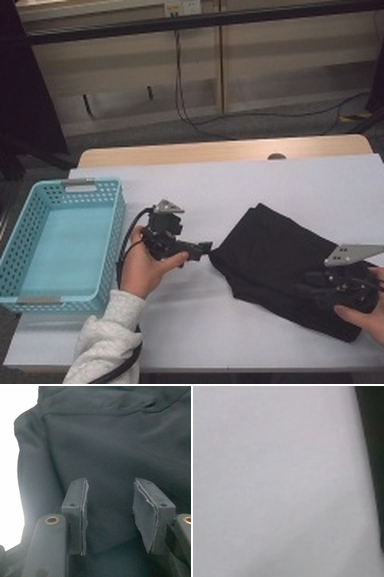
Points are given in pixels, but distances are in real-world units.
The distance from the spot at pixel [337, 538] to the spot at pixel [268, 548] is 28 millimeters.
The camera is separated from the spot at pixel [284, 388] by 197 millimeters.
Between the spot at pixel [253, 476] and the spot at pixel [194, 566], the distance is 46 millimeters.
In camera coordinates, the spot at pixel [253, 476] has a depth of 166 millimeters.
